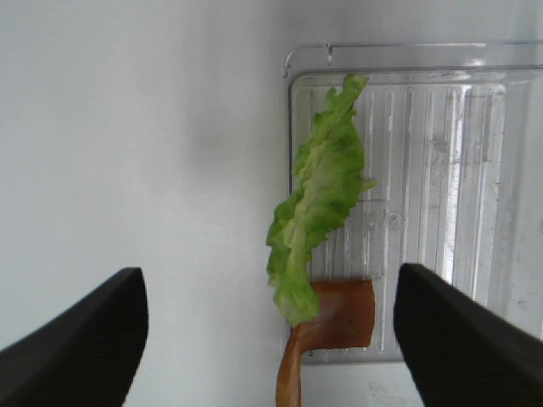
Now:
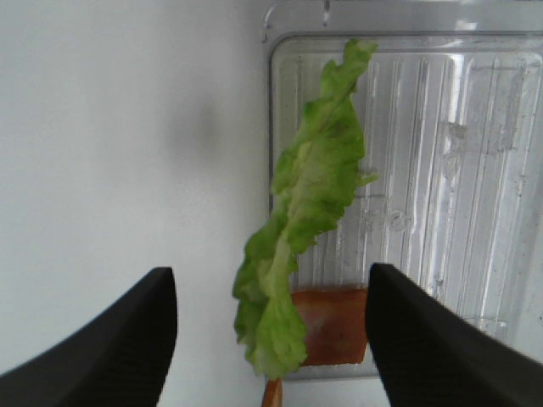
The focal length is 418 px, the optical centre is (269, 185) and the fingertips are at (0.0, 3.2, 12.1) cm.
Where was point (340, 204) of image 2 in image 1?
[346, 206]
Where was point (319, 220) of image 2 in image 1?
[329, 218]
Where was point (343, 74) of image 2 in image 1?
[341, 96]
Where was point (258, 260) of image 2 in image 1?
[283, 221]
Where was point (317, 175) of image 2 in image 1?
[327, 180]
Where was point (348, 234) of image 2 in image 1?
[354, 232]
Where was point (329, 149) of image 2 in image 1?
[336, 160]
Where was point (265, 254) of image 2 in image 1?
[288, 216]
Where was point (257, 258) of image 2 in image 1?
[283, 218]
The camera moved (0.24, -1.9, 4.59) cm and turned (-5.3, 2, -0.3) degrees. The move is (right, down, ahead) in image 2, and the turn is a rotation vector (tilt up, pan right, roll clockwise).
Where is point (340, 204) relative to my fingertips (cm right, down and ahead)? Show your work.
In image 1: (346, 206)
Lens distortion: small
Corrected for the turn = (346, 206) rotated by (5.3, -2, 0.3) degrees = (331, 168)
Shift in y = 168 - 204 = -36 px
Pixels from centre = 168 - 185 = -17 px
Depth = (focal length × move down - pixels from centre × move ahead) / shift = (418 × (-1.9) - (-17) × 4.59) / (-36) = (-794.2 - (-78.03)) / (-36) = -716.17 / (-36) = 19.9 cm
Right of the camera = (x - centre x) × depth / focal length = (340 - 269) × 19.9 / 418 = 3.4 cm
Down from the camera = (y - centre y) × depth / focal length = (204 - 185) × 19.9 / 418 = 0.9 cm
From the fingertips = (right, down, depth) - fingertips = (3.4, 0.9, 19.9) - (0.0, 3.2, 12.1) = (3.4, -2.3, 7.8) cm
Between the fingers? no
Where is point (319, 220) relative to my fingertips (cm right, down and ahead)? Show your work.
In image 1: (329, 218)
Lens distortion: small
Corrected for the turn = (329, 218) rotated by (5.3, -2, 0.3) degrees = (314, 179)
Shift in y = 179 - 220 = -41 px
Pixels from centre = 179 - 185 = -6 px
Depth = (focal length × move down - pixels from centre × move ahead) / shift = (418 × (-1.9) - (-6) × 4.59) / (-41) = (-794.2 - (-27.54)) / (-41) = -766.66 / (-41) = 18.7 cm
Right of the camera = (x - centre x) × depth / focal length = (319 - 269) × 18.7 / 418 = 2.2 cm
Down from the camera = (y - centre y) × depth / focal length = (220 - 185) × 18.7 / 418 = 1.6 cm
From the fingertips = (right, down, depth) - fingertips = (2.2, 1.6, 18.7) - (0.0, 3.2, 12.1) = (2.2, -1.6, 6.6) cm
Between the fingers? no
